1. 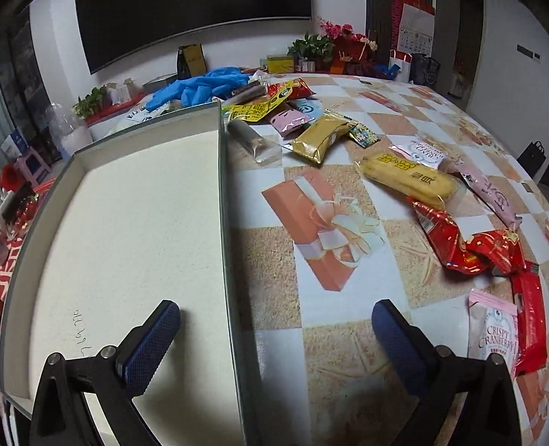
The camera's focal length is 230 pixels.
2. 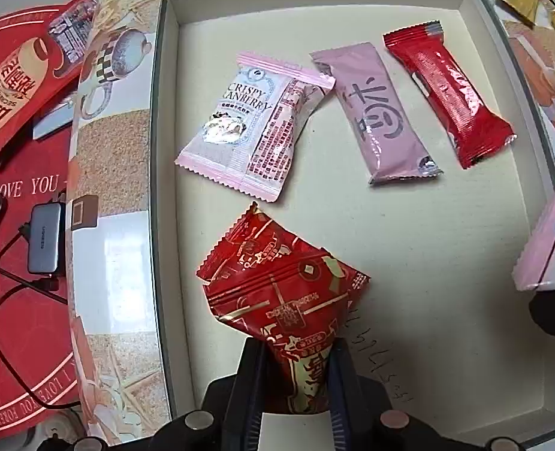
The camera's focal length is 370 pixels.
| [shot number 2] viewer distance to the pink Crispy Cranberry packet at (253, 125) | 18.2 cm |
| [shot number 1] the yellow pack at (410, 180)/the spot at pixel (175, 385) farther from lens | the yellow pack at (410, 180) |
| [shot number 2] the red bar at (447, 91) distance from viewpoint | 18.4 cm |
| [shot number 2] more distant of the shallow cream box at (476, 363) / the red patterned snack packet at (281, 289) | the shallow cream box |
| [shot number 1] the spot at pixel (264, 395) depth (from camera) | 8.9 cm |
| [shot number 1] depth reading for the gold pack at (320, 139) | 19.9 cm |
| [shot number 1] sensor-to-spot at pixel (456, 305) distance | 10.5 cm |
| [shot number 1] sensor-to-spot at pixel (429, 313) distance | 10.5 cm |
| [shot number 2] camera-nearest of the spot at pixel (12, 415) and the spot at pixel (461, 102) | the spot at pixel (461, 102) |
